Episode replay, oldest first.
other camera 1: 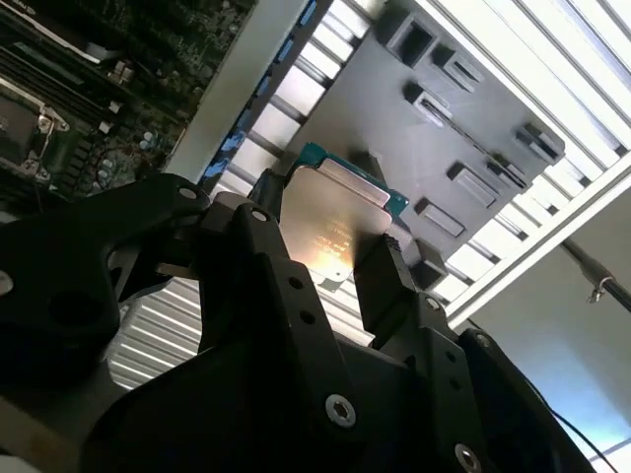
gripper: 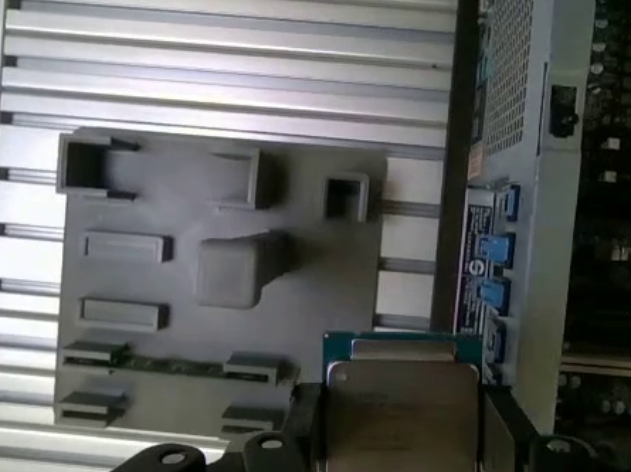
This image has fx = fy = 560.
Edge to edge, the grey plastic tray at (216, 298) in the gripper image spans two hundred sixteen millimetres.
